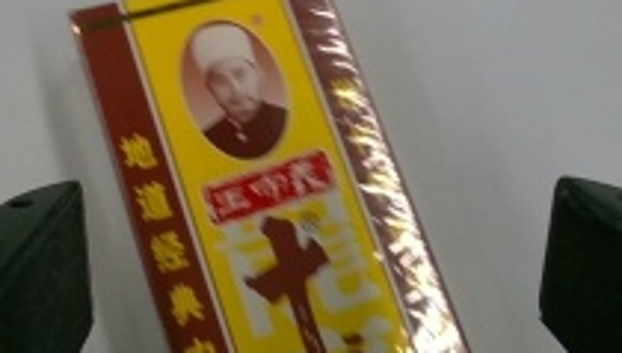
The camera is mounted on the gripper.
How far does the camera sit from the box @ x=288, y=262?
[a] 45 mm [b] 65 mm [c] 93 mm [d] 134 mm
d

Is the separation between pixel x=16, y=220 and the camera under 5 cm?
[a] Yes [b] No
b

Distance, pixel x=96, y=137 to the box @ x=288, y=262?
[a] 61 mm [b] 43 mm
a

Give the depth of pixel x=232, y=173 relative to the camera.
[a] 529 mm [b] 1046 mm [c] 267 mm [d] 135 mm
d

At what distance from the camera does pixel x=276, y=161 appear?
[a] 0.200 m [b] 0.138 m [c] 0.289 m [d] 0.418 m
b

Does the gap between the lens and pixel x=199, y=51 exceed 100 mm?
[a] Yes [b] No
a

